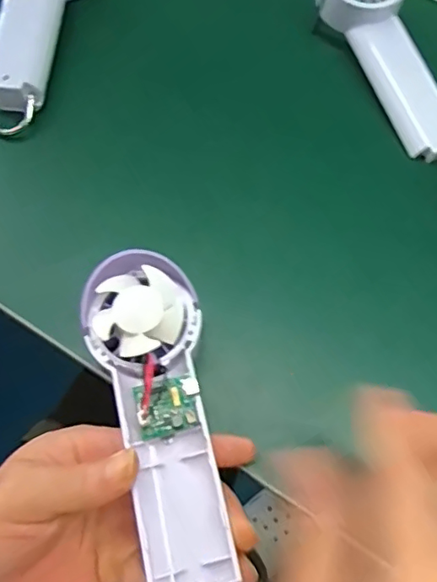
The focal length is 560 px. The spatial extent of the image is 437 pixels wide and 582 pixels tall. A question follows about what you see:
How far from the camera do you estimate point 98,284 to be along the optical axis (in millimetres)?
301

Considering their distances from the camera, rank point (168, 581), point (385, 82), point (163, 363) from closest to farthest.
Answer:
point (168, 581) → point (163, 363) → point (385, 82)

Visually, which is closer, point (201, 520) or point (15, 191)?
point (201, 520)

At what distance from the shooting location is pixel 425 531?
184 mm

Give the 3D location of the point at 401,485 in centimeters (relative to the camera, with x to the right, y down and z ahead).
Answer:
(6.4, 6.7, 19.7)

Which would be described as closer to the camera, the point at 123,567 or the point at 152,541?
the point at 152,541

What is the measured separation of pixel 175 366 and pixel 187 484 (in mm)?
61

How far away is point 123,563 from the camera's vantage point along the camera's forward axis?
12.09 inches

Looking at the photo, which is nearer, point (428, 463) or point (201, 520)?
point (428, 463)

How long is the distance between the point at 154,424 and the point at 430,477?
0.140 metres

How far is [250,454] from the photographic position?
30.1cm

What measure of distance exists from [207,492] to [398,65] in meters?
0.315

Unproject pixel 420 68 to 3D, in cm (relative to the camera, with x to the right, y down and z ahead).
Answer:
(14.6, -16.1, 39.1)

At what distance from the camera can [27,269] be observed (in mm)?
935

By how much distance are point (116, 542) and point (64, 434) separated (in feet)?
0.211

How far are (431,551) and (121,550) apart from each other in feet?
0.605

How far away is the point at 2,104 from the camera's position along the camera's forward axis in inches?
15.53

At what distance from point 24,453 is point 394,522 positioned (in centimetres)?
19.8

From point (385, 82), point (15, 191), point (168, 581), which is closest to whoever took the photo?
point (168, 581)

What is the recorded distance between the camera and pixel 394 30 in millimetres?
392

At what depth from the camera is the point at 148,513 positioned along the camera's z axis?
0.910 ft

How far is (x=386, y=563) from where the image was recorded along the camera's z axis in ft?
0.573

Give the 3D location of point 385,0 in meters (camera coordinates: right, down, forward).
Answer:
(0.120, -0.209, 0.387)
